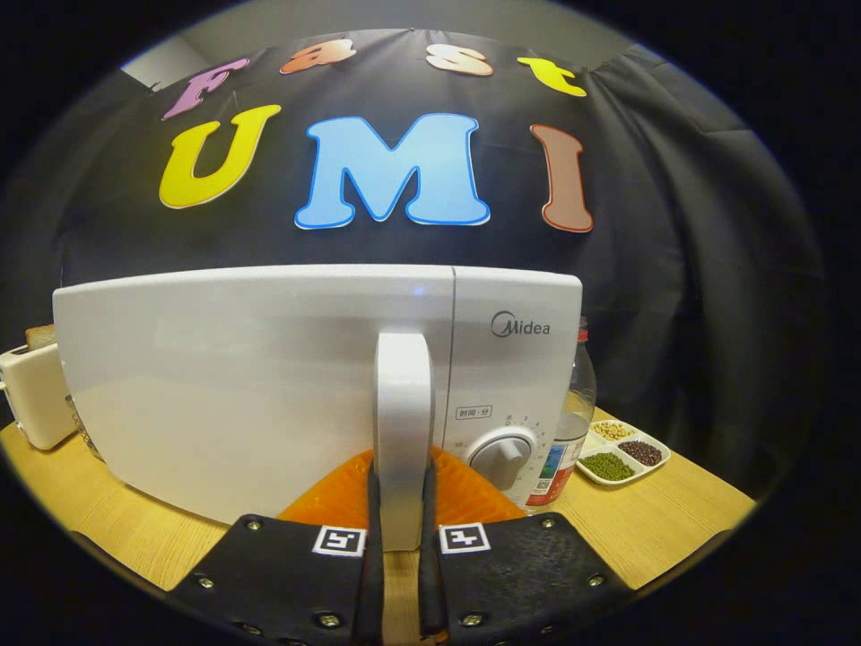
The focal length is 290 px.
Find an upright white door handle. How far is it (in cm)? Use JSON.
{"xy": [402, 404], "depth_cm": 10.6}
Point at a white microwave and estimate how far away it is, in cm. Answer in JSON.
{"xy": [250, 377], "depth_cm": 13.1}
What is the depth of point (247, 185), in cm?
45.7
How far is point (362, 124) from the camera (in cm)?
44.2
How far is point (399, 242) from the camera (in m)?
0.491
